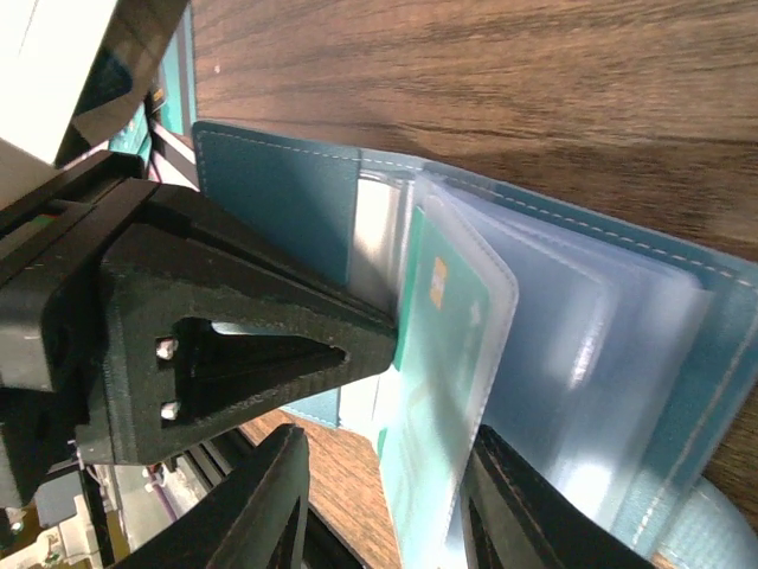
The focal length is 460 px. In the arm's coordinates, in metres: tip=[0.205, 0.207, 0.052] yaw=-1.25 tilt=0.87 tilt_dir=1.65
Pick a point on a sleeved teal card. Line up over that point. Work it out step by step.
Sleeved teal card: at (441, 332)
Spot straight below the gripper: (427, 429)
Offset right in the picture ~ -0.001 m
Offset up in the picture ~ 0.022 m
Picture right, in the arm's axes = (cos(yaw), sin(yaw)) = (cos(-1.25), sin(-1.25)) = (0.315, -0.949)
Picture up, in the arm's axes = (-sin(yaw), cos(yaw)) = (0.949, 0.315)
Move = offset right * picture right + offset up * picture up = -0.001 * (0.315, -0.949) + 0.022 * (0.949, 0.315) = (0.021, 0.008) m
Goal = tip + move = (0.205, 0.207) + (0.021, 0.008) = (0.226, 0.215) m
Distance to move = sqrt(0.021**2 + 0.008**2) = 0.022 m
Lined up before moving (within 0.02 m)? 0.022 >= 0.02, so no
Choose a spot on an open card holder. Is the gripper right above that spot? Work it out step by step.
Open card holder: at (278, 202)
Spot straight below the gripper: (427, 429)
Offset right in the picture ~ -0.063 m
Offset up in the picture ~ 0.046 m
Picture right, in the arm's axes = (cos(yaw), sin(yaw)) = (cos(-1.25), sin(-1.25)) = (0.315, -0.949)
Picture up, in the arm's axes = (-sin(yaw), cos(yaw)) = (0.949, 0.315)
Move = offset right * picture right + offset up * picture up = -0.063 * (0.315, -0.949) + 0.046 * (0.949, 0.315) = (0.024, 0.074) m
Goal = tip + move = (0.205, 0.207) + (0.024, 0.074) = (0.229, 0.281) m
Distance to move = sqrt(0.024**2 + 0.074**2) = 0.078 m
Lined up (within 0.02 m)? 0.078 >= 0.02, so no
